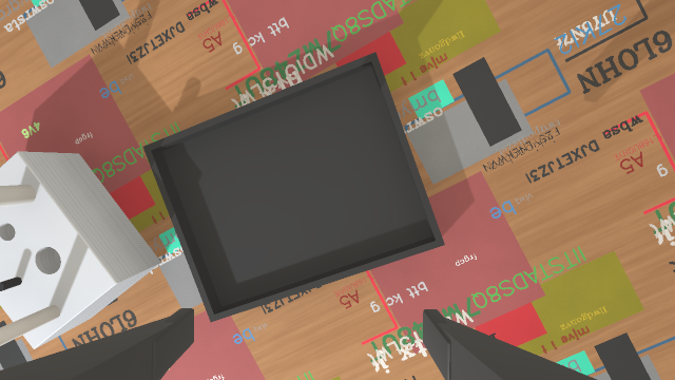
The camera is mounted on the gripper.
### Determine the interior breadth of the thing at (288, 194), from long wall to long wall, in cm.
Roughly 10.4 cm.

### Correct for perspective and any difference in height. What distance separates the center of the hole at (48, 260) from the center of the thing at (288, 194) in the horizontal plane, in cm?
Roughly 13.2 cm.

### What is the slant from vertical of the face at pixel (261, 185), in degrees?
Roughly 90°.

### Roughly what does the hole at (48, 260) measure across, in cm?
Roughly 1.5 cm.

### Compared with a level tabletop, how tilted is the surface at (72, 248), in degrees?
Roughly 0°.

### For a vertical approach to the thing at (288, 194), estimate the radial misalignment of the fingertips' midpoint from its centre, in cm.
Roughly 5.5 cm.

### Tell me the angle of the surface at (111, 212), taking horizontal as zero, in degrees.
Roughly 90°.

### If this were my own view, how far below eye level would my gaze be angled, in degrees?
Roughly 83°.

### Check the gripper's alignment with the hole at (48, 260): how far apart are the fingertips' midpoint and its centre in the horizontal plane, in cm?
Roughly 14.9 cm.

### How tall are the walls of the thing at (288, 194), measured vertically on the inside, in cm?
Roughly 1.1 cm.

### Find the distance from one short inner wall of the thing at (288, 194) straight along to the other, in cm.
Roughly 13.7 cm.

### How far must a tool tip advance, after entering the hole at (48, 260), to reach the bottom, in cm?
Roughly 1.1 cm.

